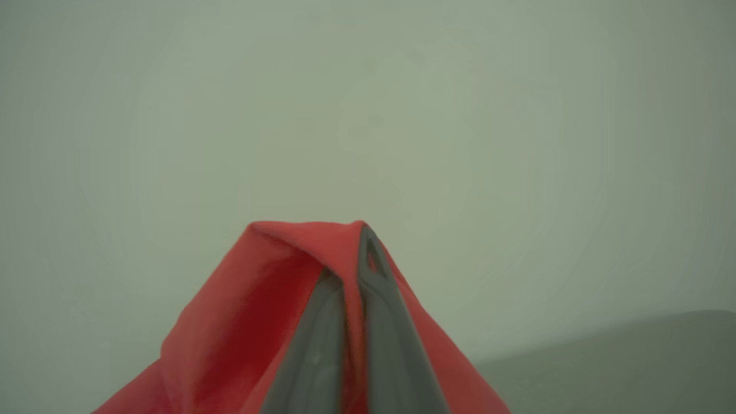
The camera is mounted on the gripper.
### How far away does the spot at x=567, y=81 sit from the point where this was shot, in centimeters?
about 47 centimeters

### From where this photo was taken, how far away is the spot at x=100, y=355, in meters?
about 0.44 meters

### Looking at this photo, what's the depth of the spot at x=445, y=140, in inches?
about 18 inches

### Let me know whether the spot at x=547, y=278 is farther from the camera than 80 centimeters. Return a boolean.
false

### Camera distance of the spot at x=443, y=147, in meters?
about 0.45 meters

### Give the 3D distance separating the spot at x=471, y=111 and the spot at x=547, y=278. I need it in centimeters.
about 36 centimeters

